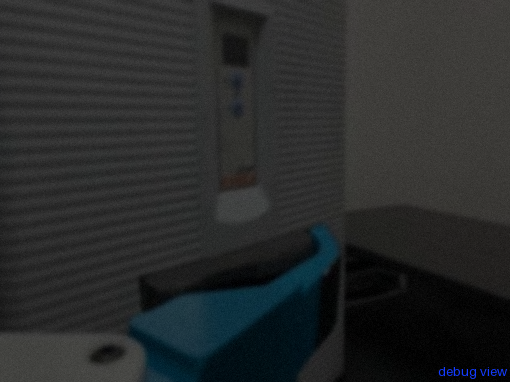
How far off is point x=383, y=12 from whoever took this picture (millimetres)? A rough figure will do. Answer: 939 millimetres
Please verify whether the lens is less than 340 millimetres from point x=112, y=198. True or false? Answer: true
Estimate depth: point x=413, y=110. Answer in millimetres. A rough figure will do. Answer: 1001 millimetres
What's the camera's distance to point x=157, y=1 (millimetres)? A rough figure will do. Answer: 272 millimetres
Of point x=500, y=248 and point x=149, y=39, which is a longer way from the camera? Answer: point x=500, y=248
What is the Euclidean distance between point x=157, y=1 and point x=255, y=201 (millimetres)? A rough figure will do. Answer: 152 millimetres
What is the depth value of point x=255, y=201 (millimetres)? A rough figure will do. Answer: 352 millimetres
